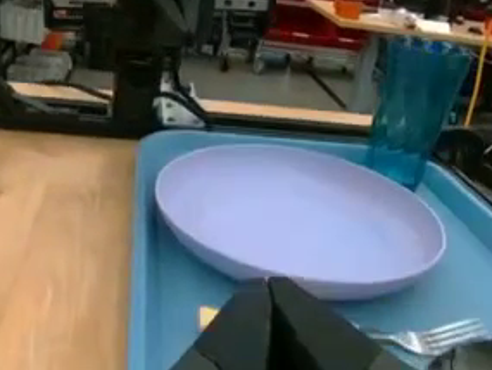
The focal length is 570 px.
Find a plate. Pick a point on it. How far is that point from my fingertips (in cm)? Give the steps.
Where the fingertips would meet: pixel (262, 301), depth: about 10.9 cm
Plate: pixel (273, 210), depth: about 51.9 cm
Forward = object depth - fingertip depth = 51.9 - 10.9 = 41.0 cm
Right of the fingertips: about 5.0 cm
Down from the fingertips: about -1.4 cm
Straight-line distance = sqrt(forward^2 + right^2 + down^2) = sqrt(41.0^2 + 5.0^2 + (-1.4)^2) = 41.3 cm
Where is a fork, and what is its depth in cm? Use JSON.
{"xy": [423, 341], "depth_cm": 37.8}
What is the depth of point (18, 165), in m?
0.538
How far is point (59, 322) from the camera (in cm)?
35.3
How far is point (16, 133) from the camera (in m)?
0.604
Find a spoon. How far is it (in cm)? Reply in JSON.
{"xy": [480, 365], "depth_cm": 33.6}
